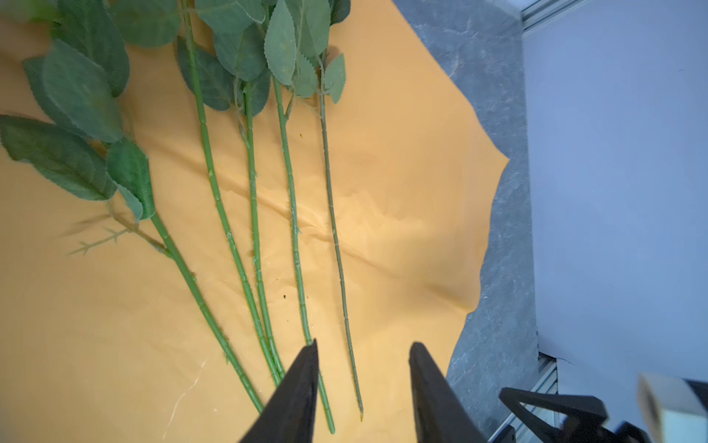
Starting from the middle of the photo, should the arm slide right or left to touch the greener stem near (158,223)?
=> left
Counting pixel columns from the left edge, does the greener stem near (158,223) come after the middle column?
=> no
